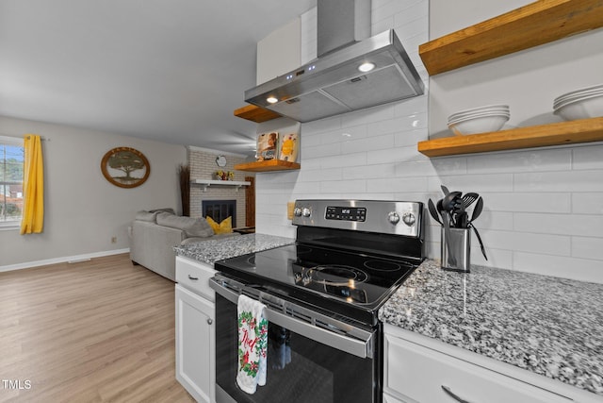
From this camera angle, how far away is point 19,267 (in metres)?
3.90

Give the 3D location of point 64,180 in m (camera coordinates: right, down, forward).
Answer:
(-4.08, -0.36, 4.33)

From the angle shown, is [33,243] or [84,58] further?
[33,243]

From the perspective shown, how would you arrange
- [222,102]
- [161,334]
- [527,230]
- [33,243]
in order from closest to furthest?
[527,230] → [161,334] → [222,102] → [33,243]

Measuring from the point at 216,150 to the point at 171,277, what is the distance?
13.4ft

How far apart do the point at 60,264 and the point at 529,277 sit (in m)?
5.86

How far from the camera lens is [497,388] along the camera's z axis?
0.53 m

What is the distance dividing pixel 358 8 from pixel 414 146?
77 cm

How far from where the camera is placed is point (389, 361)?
68 centimetres

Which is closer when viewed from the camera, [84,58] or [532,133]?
[532,133]

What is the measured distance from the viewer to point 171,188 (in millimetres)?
5758

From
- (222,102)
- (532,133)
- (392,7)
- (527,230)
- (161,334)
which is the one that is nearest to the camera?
(532,133)

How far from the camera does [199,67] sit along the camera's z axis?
2.42m

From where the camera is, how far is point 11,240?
12.7 ft

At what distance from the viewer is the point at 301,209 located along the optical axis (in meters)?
1.56

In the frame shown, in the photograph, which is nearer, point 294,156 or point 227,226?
point 294,156

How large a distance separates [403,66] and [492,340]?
38.2 inches

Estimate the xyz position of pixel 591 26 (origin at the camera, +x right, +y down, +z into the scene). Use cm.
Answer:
(102, -61, 89)

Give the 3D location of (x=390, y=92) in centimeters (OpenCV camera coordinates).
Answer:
(44, -53, 124)

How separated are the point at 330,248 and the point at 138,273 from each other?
358 cm

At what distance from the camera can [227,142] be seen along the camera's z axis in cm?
571

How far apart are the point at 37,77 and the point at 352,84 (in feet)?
11.0

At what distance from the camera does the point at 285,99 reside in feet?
4.40
